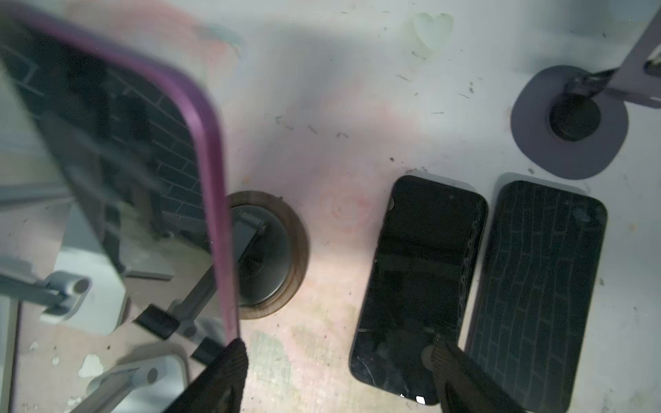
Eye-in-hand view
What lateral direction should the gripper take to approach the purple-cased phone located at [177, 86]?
Left.

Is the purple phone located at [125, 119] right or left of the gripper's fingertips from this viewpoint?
Left.

